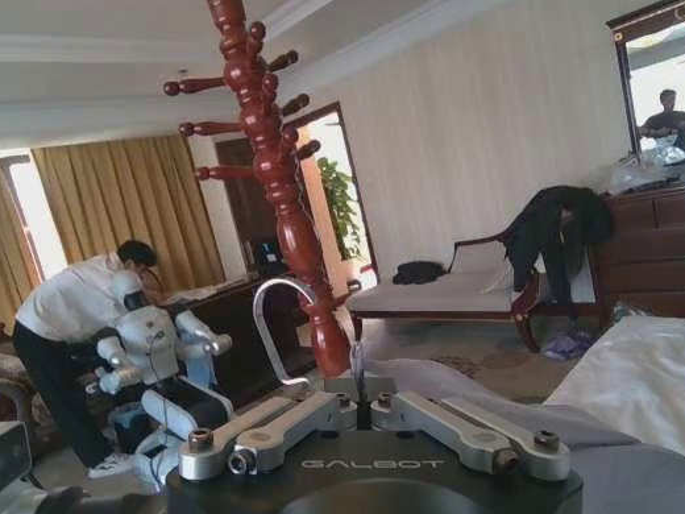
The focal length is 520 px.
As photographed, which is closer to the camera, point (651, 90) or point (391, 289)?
point (651, 90)

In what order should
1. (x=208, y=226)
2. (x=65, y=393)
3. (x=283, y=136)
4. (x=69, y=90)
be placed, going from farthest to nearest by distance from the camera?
1. (x=208, y=226)
2. (x=69, y=90)
3. (x=65, y=393)
4. (x=283, y=136)

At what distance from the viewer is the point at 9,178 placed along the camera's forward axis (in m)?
4.40

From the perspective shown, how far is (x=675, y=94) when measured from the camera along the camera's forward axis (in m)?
3.10

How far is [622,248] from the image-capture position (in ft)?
10.13

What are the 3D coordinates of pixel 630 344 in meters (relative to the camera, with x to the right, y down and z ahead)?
(0.864, 0.264, 1.554)

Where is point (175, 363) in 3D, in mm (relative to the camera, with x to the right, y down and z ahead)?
(-910, 580, 2780)

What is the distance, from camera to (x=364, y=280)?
6594 millimetres

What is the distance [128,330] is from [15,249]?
2.50 m

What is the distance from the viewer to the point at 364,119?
4.79 meters

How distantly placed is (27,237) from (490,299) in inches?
155.14

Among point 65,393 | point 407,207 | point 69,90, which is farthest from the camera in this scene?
point 407,207

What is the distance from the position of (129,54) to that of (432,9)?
230.7cm

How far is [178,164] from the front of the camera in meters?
5.39

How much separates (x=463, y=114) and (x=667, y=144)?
1.46 m

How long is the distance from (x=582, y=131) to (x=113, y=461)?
361.4cm

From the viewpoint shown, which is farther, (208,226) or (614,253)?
(208,226)

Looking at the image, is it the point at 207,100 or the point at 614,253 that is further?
the point at 207,100

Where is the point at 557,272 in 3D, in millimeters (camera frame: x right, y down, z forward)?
(1250, 89, 3015)

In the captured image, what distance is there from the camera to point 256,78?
1.00 metres

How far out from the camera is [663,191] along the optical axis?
2.87m

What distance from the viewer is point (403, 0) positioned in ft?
12.40

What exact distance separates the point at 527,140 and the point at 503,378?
1792 mm
